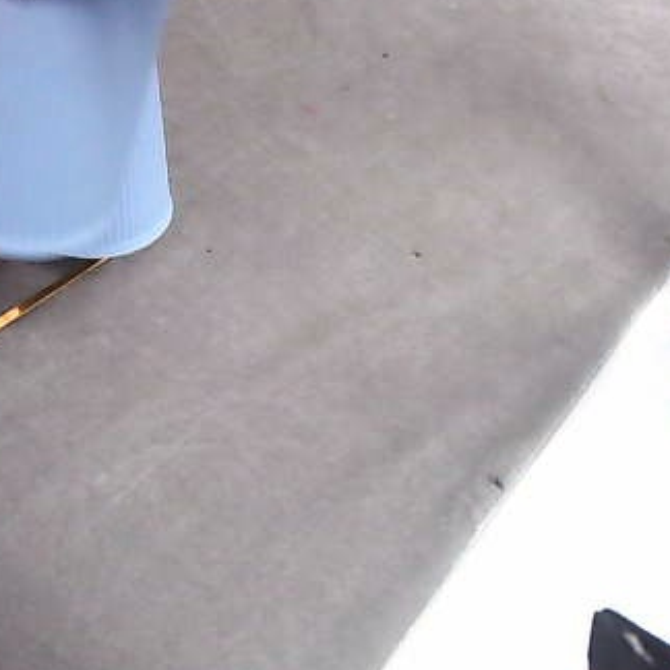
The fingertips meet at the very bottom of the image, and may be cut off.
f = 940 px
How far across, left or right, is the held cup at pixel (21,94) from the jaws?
left by 9.6 cm
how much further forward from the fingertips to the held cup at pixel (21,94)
25.8 cm
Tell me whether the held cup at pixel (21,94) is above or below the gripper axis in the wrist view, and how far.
up by 6.1 cm
